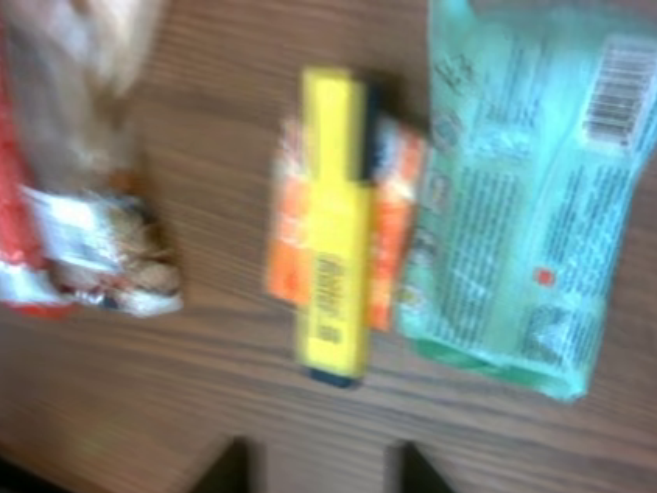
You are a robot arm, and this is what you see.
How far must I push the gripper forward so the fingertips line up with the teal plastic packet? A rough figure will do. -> around 9 centimetres
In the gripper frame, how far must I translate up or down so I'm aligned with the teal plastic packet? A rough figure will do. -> up 6 centimetres
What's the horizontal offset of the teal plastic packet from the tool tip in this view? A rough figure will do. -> right 7 centimetres
